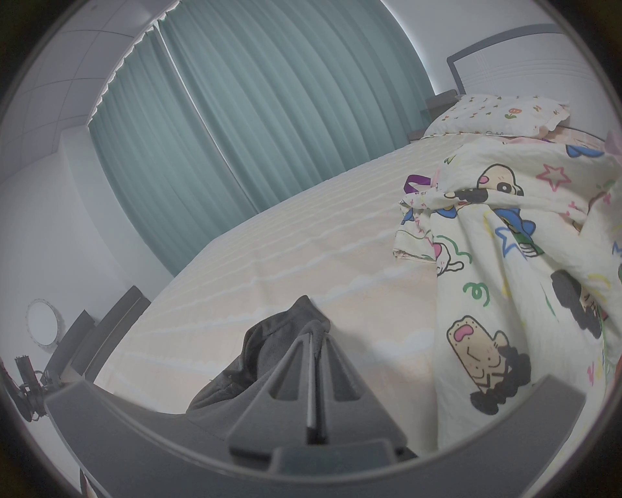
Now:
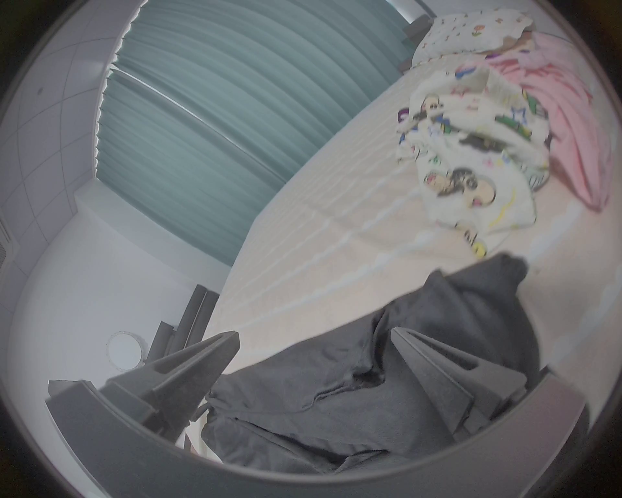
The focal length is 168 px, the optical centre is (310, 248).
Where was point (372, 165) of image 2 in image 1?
[353, 241]
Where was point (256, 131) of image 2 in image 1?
[248, 149]
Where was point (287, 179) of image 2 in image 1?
[261, 209]
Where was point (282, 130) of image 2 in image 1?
[273, 159]
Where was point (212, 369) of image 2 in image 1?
on the gripper
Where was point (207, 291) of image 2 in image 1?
[141, 296]
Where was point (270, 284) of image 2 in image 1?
[170, 356]
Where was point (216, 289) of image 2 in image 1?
[150, 297]
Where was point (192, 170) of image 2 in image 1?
[172, 163]
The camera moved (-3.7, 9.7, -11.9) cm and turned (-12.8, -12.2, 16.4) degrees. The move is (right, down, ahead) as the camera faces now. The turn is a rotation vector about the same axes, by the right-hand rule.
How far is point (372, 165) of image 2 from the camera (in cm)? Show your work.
In image 1: (353, 241)
Lens distortion: too large to triangulate
Depth ≈ 33.4 cm
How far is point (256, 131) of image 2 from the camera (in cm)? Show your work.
In image 1: (248, 149)
Lens distortion: too large to triangulate
Depth ≈ 121.0 cm
